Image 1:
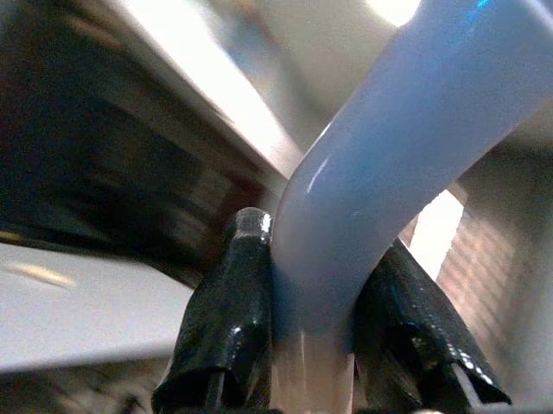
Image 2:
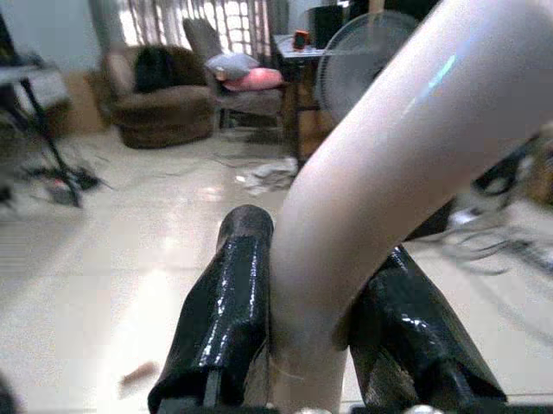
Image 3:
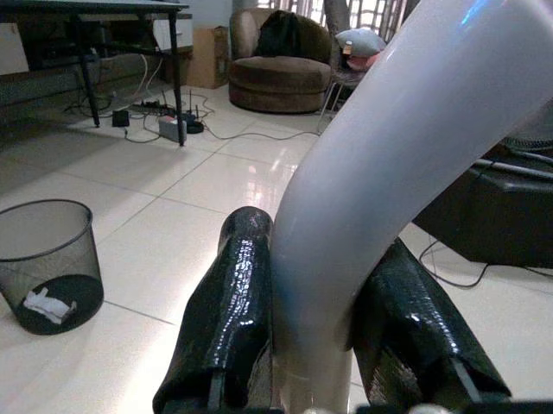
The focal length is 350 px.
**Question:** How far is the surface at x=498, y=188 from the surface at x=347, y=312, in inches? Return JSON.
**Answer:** {"value_in": 46.8}

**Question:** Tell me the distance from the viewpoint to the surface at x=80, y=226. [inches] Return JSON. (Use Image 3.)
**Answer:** {"value_in": 33.6}

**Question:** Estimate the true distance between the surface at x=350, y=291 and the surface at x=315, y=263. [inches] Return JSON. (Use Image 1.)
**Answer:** {"value_in": 0.4}

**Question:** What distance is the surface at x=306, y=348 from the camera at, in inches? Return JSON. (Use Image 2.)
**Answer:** {"value_in": 2.8}

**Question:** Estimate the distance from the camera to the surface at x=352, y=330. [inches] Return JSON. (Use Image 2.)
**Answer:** {"value_in": 2.8}

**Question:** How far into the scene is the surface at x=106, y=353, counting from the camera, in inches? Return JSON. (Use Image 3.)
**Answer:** {"value_in": 30.6}

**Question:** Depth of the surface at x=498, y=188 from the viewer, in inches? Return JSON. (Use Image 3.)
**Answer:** {"value_in": 41.6}

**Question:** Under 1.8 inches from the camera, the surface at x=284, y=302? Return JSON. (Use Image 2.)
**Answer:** {"value": false}

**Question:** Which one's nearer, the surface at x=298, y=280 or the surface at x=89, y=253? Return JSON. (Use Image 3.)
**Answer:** {"value": "surface at x=298, y=280"}

